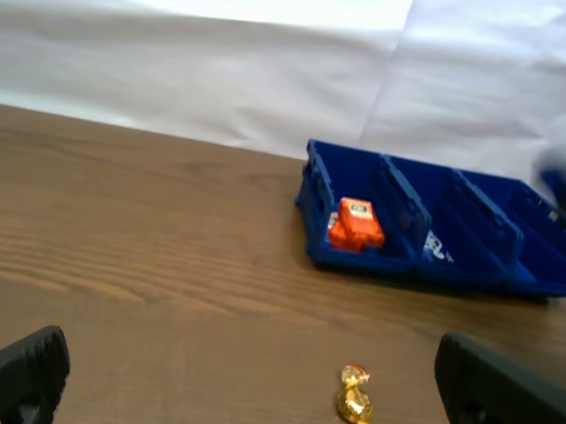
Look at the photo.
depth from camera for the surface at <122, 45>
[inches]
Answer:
Its depth is about 20.5in.
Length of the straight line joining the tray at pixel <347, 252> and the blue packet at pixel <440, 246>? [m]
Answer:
approx 0.174m
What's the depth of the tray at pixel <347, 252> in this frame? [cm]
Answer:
The tray at pixel <347, 252> sits about 38.6cm away.
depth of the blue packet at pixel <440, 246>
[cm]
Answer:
49.8cm.
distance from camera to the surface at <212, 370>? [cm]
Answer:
That's 27.0cm.
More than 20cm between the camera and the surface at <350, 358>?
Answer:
yes
